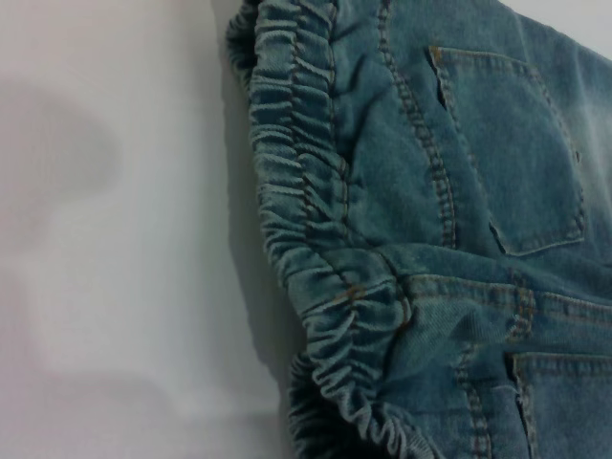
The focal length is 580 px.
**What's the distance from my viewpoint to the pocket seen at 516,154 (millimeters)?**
353 mm or so.

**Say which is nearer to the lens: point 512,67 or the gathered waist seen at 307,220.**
The closer one is the gathered waist seen at 307,220.

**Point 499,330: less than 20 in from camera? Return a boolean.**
True

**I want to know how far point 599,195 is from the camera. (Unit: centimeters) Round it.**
Around 42 cm.

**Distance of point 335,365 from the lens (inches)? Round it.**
The camera is 9 in from point 335,365.

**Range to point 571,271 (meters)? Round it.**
Somewhere near 0.36 m.

